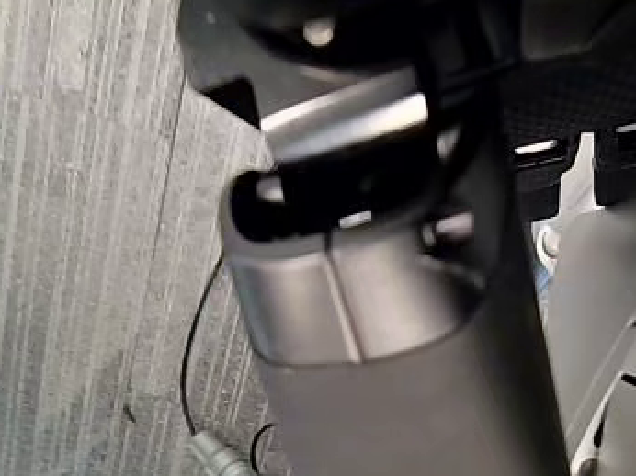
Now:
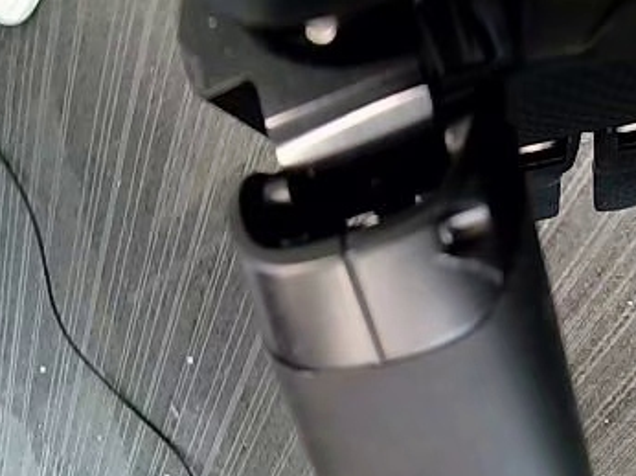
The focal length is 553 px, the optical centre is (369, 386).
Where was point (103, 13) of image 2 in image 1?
out of view
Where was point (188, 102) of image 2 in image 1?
[58, 304]
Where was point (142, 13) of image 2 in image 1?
[2, 232]
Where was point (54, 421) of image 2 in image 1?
out of view
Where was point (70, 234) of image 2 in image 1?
out of view
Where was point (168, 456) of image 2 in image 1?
out of view
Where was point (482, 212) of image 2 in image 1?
on the gripper
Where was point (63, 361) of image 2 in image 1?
out of view
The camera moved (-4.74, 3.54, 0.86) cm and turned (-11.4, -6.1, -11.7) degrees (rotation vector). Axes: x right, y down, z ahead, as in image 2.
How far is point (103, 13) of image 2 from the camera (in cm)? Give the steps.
In image 1: out of view, so can't triangulate
Estimated depth ≈ 64.2 cm
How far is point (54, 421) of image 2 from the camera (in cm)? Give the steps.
In image 1: out of view, so can't triangulate
Estimated depth ≈ 89.4 cm
